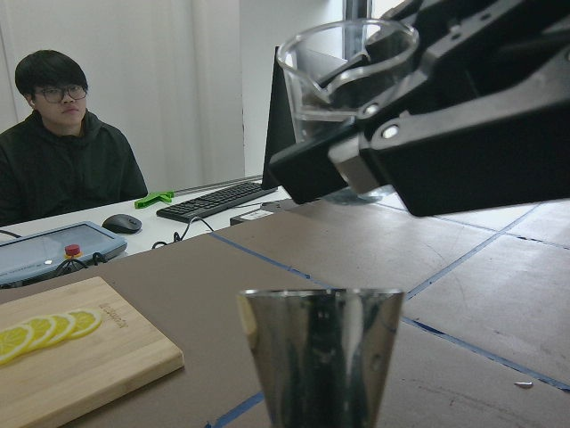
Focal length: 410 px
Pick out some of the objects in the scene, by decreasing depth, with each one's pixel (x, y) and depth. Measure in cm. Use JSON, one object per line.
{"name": "green plastic clip", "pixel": [151, 198], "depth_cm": 136.3}
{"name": "black keyboard", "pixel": [206, 205], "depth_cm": 127.8}
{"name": "black computer mouse", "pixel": [126, 224], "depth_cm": 109.9}
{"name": "black computer monitor", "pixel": [280, 136], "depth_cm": 95.9}
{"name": "light blue control tablet", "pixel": [23, 259], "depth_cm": 87.5}
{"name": "yellow lemon slice", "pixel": [87, 320], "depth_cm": 47.0}
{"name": "yellow lemon slice", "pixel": [66, 323], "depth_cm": 45.5}
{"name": "yellow lemon slice", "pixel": [44, 327], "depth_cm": 44.2}
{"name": "yellow lemon slice", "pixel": [14, 341], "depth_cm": 42.2}
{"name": "wooden cutting board", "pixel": [53, 386], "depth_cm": 37.2}
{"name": "metal cup", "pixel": [321, 358], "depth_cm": 12.8}

